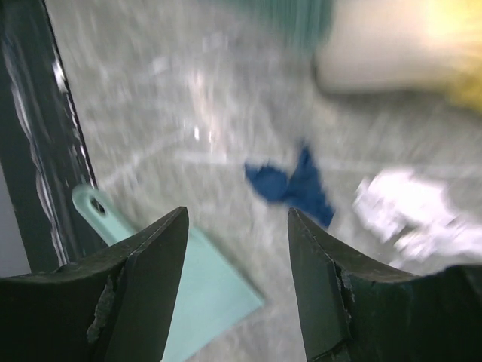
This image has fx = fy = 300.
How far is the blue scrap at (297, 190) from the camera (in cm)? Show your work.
Real size: about 5.2 cm
Edge pixels: (269, 202), (320, 182)
Apparent size = sqrt((320 - 269)^2 + (202 - 182)^2) = 55 px
Depth = focal length * real size / apparent size = 300 * 5.2 / 55 = 28.4 cm
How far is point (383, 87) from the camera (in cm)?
23.6
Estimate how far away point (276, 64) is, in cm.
29.3
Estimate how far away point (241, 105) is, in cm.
30.1
